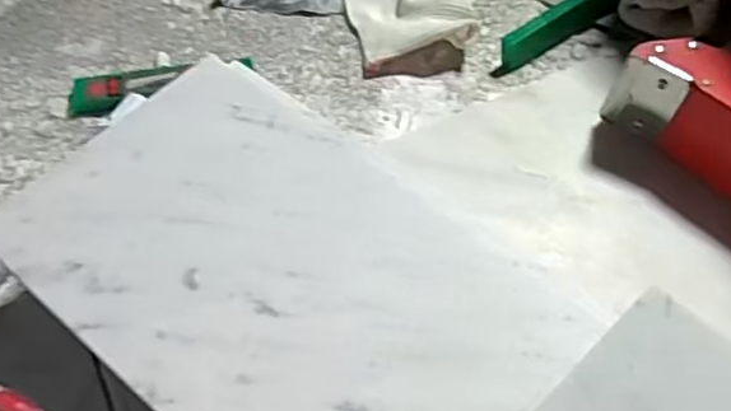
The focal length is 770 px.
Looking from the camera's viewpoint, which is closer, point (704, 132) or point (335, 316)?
point (335, 316)

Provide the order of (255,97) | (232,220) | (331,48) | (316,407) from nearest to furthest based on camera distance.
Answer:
1. (316,407)
2. (232,220)
3. (255,97)
4. (331,48)

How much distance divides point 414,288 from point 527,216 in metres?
0.11

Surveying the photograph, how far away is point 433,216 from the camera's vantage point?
0.38 meters

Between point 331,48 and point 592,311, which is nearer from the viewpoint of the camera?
point 592,311

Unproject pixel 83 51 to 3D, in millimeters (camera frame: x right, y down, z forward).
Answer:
(-195, -107, 532)

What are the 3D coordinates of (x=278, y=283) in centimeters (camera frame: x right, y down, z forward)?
(-3.9, 3.5, 35.3)

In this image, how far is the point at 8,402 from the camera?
0.33 m

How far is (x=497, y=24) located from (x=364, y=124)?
13.5 centimetres

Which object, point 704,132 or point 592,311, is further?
point 704,132

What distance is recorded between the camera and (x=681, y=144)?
447 mm

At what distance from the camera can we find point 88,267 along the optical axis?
0.35 meters

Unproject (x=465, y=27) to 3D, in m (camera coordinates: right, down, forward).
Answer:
(0.067, -0.120, 0.509)

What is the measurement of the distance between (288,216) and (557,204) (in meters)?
0.16

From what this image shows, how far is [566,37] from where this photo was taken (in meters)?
0.54

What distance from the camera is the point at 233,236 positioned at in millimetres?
366

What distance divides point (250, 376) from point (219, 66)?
185 millimetres

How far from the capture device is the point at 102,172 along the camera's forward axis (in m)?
0.39

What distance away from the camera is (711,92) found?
419mm

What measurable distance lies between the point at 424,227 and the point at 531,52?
20.5 cm

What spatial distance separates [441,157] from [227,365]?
7.56 inches

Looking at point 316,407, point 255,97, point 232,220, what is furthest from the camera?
point 255,97

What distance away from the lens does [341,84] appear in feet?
1.68
